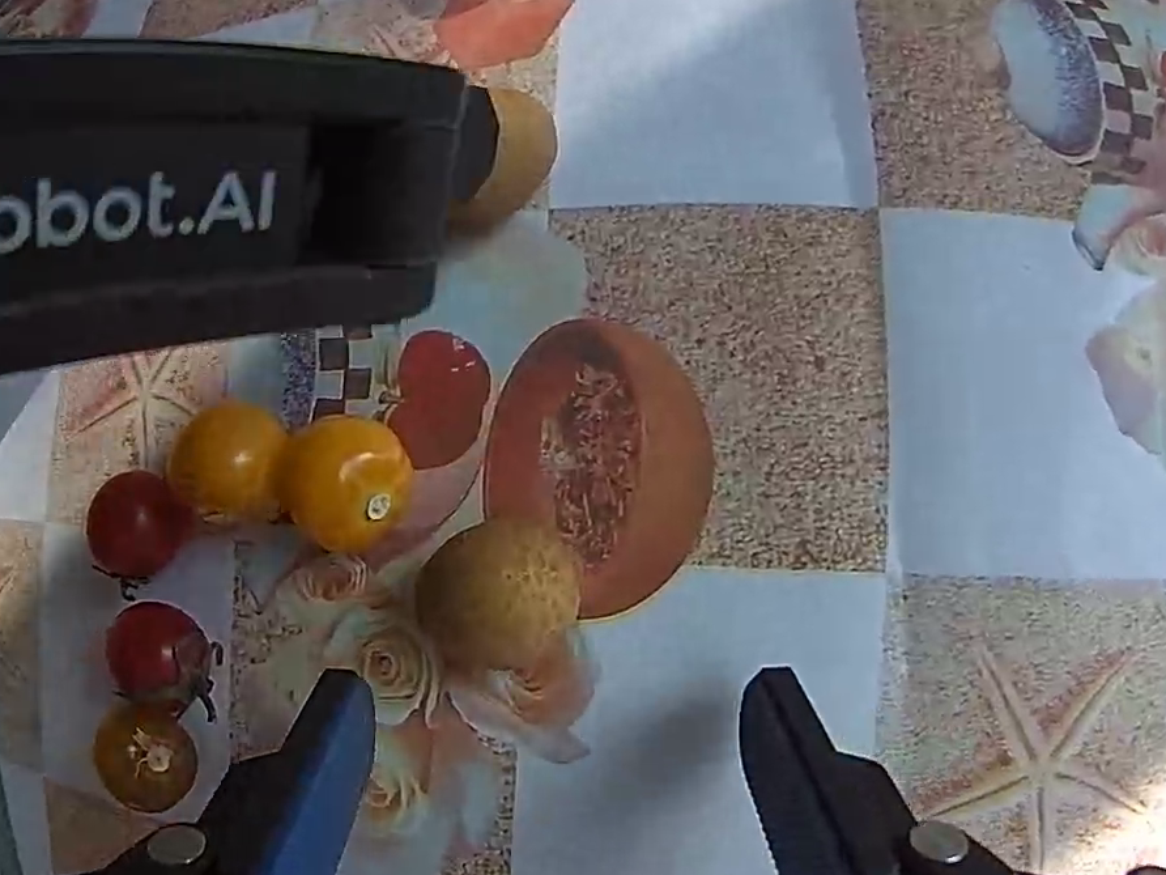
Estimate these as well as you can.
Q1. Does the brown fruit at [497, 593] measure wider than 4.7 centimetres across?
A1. No

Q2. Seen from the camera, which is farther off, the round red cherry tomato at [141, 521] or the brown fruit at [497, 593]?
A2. round red cherry tomato

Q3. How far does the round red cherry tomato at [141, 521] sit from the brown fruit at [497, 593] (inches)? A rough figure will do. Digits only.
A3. 3

